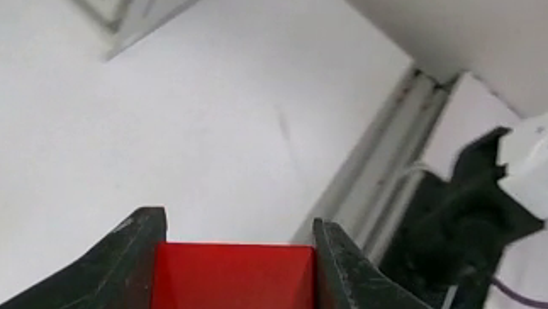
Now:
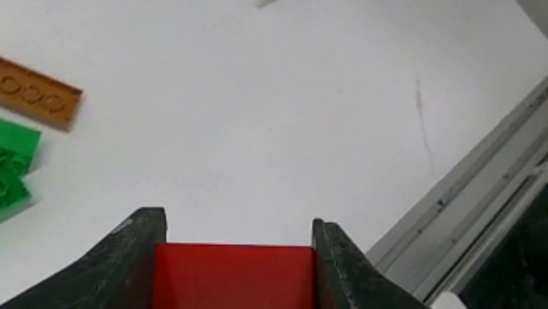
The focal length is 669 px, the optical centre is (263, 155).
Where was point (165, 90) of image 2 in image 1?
[18, 165]
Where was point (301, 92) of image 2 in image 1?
[163, 140]
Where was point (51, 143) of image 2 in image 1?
out of view
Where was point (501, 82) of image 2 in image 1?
[359, 92]
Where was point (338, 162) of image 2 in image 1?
[213, 203]
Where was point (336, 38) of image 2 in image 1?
[190, 78]
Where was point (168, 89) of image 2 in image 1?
[22, 163]
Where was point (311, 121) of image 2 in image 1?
[179, 167]
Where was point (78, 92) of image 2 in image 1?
out of view
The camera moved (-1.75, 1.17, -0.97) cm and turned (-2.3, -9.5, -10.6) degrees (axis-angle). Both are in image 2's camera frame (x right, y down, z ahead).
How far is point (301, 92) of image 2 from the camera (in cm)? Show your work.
In image 1: (163, 140)
Lens distortion: small
With the camera's turn undone = (163, 140) rotated by (2.3, 9.5, 10.6) degrees = (281, 106)
Disparity in x = 281 - 301 = -20 px
Pixels from centre = 281 - 263 = 18 px
Depth = (focal length · move right - pixels from centre · move ahead) / disparity = (669 · (-1.75) - 18 · (-0.97)) / (-20) = (-1170.75 - (-17.46)) / (-20) = -1153.29 / (-20) = 57.7 cm
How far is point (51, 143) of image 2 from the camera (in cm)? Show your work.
In image 1: out of view, so can't triangulate
Depth ≈ 46.1 cm
